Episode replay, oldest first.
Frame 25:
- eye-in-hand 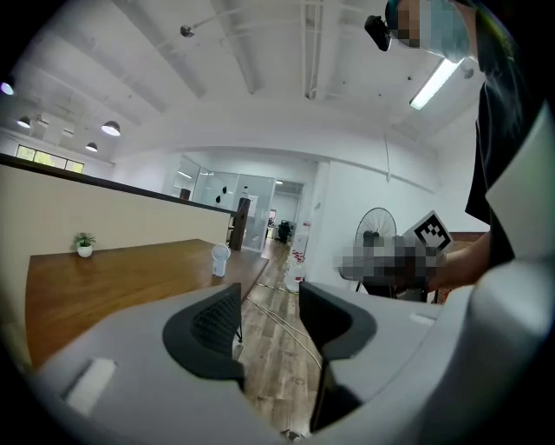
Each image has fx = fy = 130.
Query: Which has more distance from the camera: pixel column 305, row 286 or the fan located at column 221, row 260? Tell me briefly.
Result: Farther: the fan located at column 221, row 260
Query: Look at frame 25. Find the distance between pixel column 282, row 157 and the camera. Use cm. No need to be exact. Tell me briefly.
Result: I'd estimate 389 cm.
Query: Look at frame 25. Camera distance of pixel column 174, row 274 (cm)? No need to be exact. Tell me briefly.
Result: Around 39 cm.
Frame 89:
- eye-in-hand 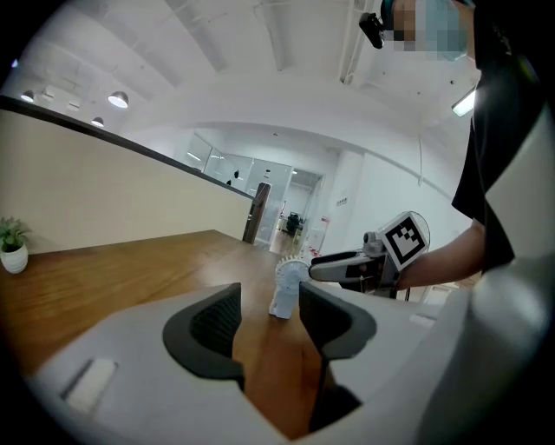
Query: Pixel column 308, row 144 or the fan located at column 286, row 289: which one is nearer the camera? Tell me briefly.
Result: Closer: the fan located at column 286, row 289
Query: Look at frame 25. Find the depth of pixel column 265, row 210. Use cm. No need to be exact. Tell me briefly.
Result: 406 cm or so.
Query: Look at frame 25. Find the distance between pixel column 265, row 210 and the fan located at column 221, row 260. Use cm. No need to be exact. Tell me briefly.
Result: Just about 361 cm.
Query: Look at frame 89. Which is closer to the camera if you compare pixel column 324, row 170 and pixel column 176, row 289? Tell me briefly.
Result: pixel column 176, row 289
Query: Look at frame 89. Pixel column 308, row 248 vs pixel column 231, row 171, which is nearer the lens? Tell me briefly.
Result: Pixel column 308, row 248 is closer.
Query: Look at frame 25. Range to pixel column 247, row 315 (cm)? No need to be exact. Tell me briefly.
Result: Estimated at 118 cm.
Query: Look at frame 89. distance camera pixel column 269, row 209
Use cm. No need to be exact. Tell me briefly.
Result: Estimated at 381 cm.
